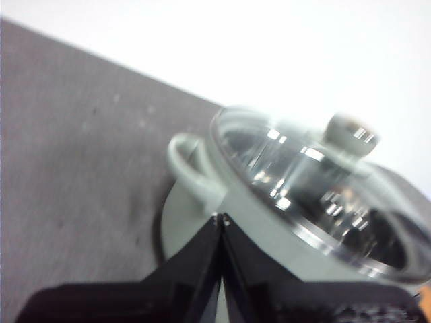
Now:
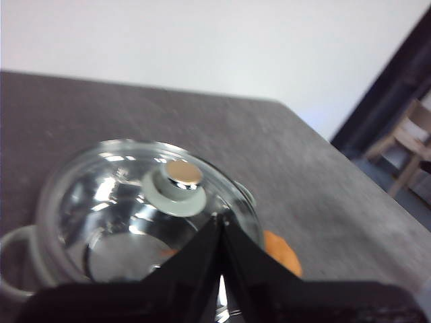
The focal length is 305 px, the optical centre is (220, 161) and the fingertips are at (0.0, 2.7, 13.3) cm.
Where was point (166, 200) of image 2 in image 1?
[337, 150]
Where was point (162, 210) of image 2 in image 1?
[329, 158]
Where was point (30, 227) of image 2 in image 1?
[199, 138]
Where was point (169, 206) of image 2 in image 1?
[338, 155]
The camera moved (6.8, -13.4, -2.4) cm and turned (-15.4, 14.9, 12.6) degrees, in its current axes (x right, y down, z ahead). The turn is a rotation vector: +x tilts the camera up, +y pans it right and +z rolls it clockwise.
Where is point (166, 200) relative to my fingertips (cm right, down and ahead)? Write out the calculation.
Same point in image 1: (337, 150)
Lens distortion: small
Corrected for the turn = (337, 150) rotated by (15.4, -14.9, -12.6) degrees = (242, 52)
Shift in y = 52 - 200 = -148 px
Pixels from centre = 52 - 161 = -109 px
Depth = (focal length * move down - pixels from centre * move ahead) / shift = (305 * (-13.4) - (-109) * (-2.4)) / (-148) = (-4087 - 261.6) / (-148) = -4348.6 / (-148) = 29.4 cm
Right of the camera = (x - centre x) * depth / focal length = (166 - 220) * 29.4 / 305 = -5.2 cm
Down from the camera = (y - centre y) * depth / focal length = (200 - 161) * 29.4 / 305 = 3.8 cm
Offset = (right, down, depth) - fingertips = (-5.2, 3.8, 29.4) - (0.0, 2.7, 13.3) = (-5.2, 1.1, 16.1) cm
Would closing now pinch that exact spot? no
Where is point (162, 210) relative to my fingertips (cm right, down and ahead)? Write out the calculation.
Same point in image 1: (329, 158)
Lens distortion: small
Corrected for the turn = (329, 158) rotated by (15.4, -14.9, -12.6) degrees = (236, 61)
Shift in y = 61 - 210 = -149 px
Pixels from centre = 61 - 161 = -100 px
Depth = (focal length * move down - pixels from centre * move ahead) / shift = (305 * (-13.4) - (-100) * (-2.4)) / (-149) = (-4087 - 240) / (-149) = -4327 / (-149) = 29.0 cm
Right of the camera = (x - centre x) * depth / focal length = (162 - 220) * 29.0 / 305 = -5.5 cm
Down from the camera = (y - centre y) * depth / focal length = (210 - 161) * 29.0 / 305 = 4.7 cm
Offset = (right, down, depth) - fingertips = (-5.5, 4.7, 29.0) - (0.0, 2.7, 13.3) = (-5.5, 2.0, 15.7) cm
Would closing now pinch that exact spot? no
